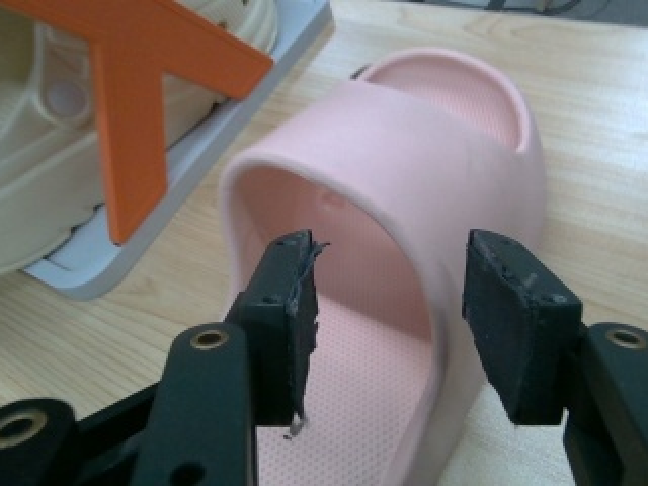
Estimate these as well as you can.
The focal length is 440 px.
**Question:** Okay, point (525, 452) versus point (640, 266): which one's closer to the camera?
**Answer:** Point (525, 452)

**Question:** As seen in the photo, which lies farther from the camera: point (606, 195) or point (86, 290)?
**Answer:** Point (86, 290)

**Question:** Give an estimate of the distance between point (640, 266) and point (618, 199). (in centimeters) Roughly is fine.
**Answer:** About 3 cm

